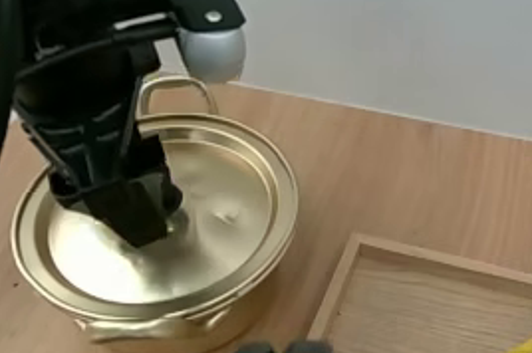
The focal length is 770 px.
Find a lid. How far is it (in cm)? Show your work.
Position in the image: (231, 235)
Edges: (36, 288), (285, 161)
Size in pixels = sqrt((285 - 36)**2 + (288 - 161)**2) = 280 px
Actual size ~ 16.3 cm
Distance = focal length * actual size / size in pixels = 770 * 16.3 / 280 = 44.8 cm
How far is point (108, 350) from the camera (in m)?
0.481
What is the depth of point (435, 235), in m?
0.545
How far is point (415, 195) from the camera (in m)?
0.572
